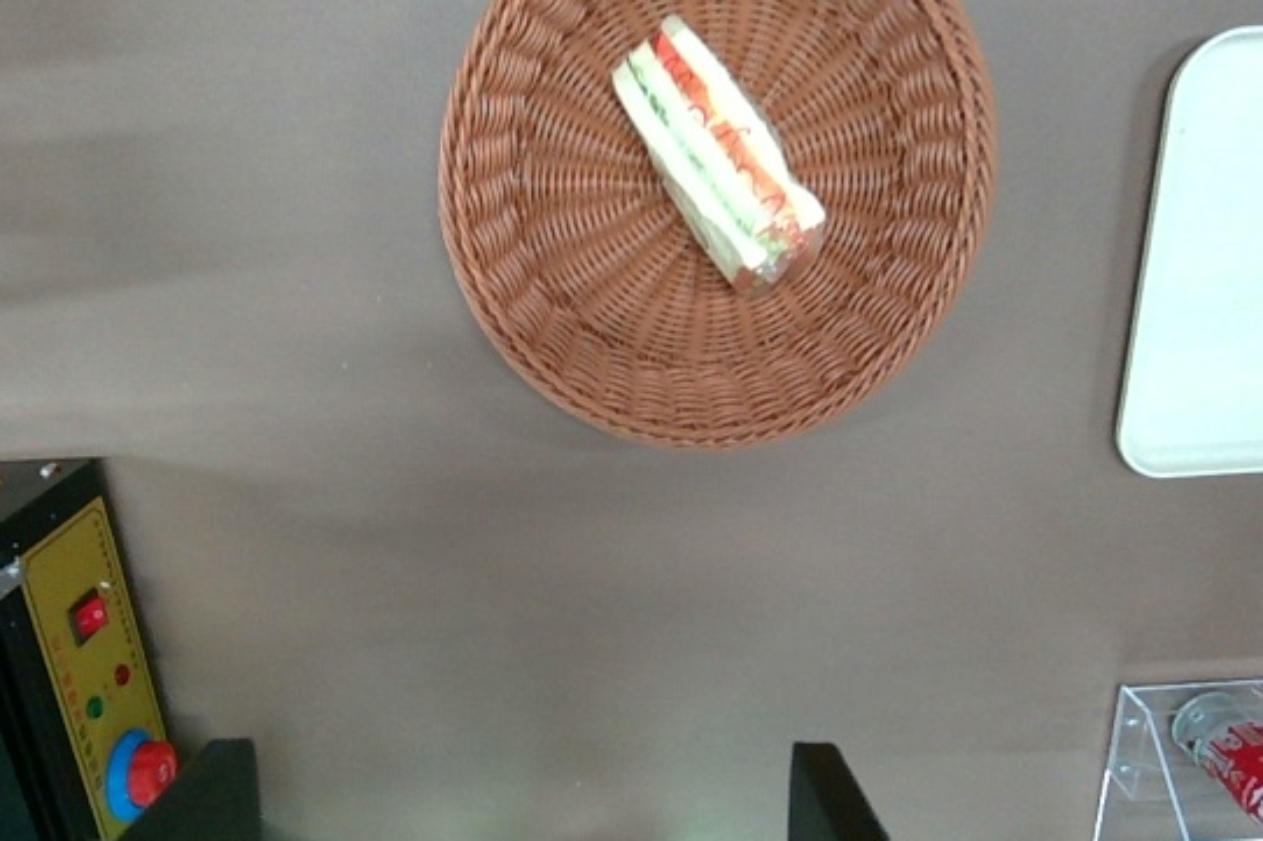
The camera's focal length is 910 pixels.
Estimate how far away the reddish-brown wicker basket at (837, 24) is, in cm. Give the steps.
Physical size ≈ 29.1 cm
Opposite edges: (441, 171), (993, 171)
Apparent size = 993 - 441 = 552 px
Distance from the camera = focal length * physical size / apparent size = 910 * 29.1 / 552 = 48.0 cm
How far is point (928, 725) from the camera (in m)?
0.668
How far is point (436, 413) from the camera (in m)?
0.582
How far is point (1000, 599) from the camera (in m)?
0.630
